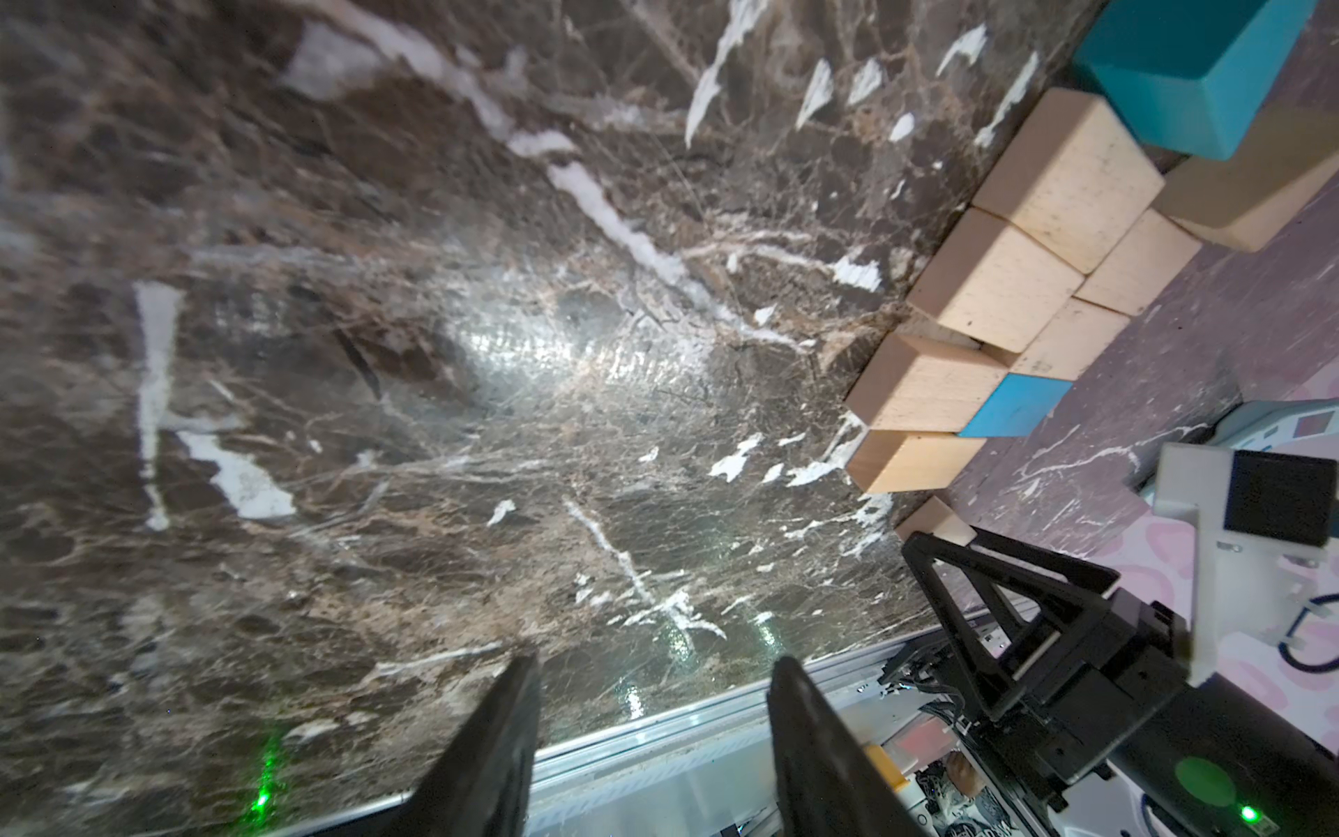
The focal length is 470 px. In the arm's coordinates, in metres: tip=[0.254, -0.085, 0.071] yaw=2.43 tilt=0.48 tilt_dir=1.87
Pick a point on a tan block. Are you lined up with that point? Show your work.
Tan block: at (1071, 181)
Going straight down, the gripper lands at: (570, 468)
Gap right in the image: about 0.141 m
Gap up in the image: about 0.063 m
Image right, in the arm's axes = (cos(yaw), sin(yaw)) = (cos(2.43), sin(2.43)) = (-0.757, 0.653)
Image up, in the arm's axes = (-sin(yaw), cos(yaw)) = (-0.653, -0.757)
Move = gap right * image right + gap up * image up = 0.141 * (-0.757, 0.653) + 0.063 * (-0.653, -0.757) = (-0.148, 0.044) m
Target = tip + move = (0.254, -0.085) + (-0.148, 0.044) = (0.106, -0.041) m
Distance to move = sqrt((-0.148)^2 + 0.044^2) = 0.154 m
Lined up (within 0.02 m)? 0.154 >= 0.02, so no
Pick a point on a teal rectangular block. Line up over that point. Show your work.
Teal rectangular block: at (1025, 396)
Going straight down, the gripper lands at: (570, 468)
Gap right in the image: about 0.187 m
Gap up in the image: about -0.021 m (measured parallel to the ground, though from here the point appears above the landing spot)
Image right, in the arm's axes = (cos(yaw), sin(yaw)) = (cos(2.43), sin(2.43)) = (-0.757, 0.653)
Image up, in the arm's axes = (-sin(yaw), cos(yaw)) = (-0.653, -0.757)
Move = gap right * image right + gap up * image up = 0.187 * (-0.757, 0.653) + (-0.021) * (-0.653, -0.757) = (-0.128, 0.138) m
Target = tip + move = (0.254, -0.085) + (-0.128, 0.138) = (0.126, 0.053) m
Distance to move = sqrt((-0.128)^2 + 0.138^2) = 0.188 m
Already lined up (within 0.02 m)? 0.188 >= 0.02, so no
